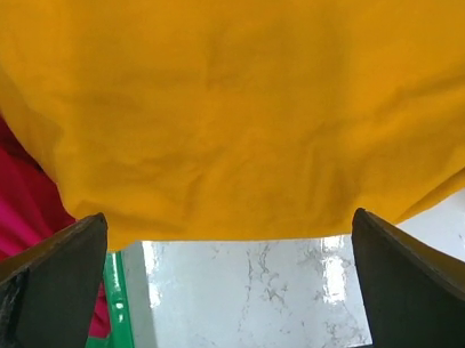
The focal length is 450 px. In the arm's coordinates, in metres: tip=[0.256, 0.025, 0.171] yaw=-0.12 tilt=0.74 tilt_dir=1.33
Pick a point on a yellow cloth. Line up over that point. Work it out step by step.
Yellow cloth: pixel (255, 67)
Going straight down, the gripper lands at: (207, 168)
Gap right in the image ~ 0.029 m
Gap up in the image ~ 0.059 m
Image right, in the arm's axes = (cos(yaw), sin(yaw)) = (cos(-0.12), sin(-0.12)) = (0.993, -0.120)
Image up, in the arm's axes = (-sin(yaw), cos(yaw)) = (0.120, 0.993)
Move = gap right * image right + gap up * image up = 0.029 * (0.993, -0.120) + 0.059 * (0.120, 0.993) = (0.036, 0.055) m
New position = tip + move = (0.256, 0.025) + (0.036, 0.055) = (0.292, 0.080) m
Distance to move = sqrt(0.036**2 + 0.055**2) = 0.066 m
Already lined up (within 0.02 m)? 0.066 >= 0.02, so no
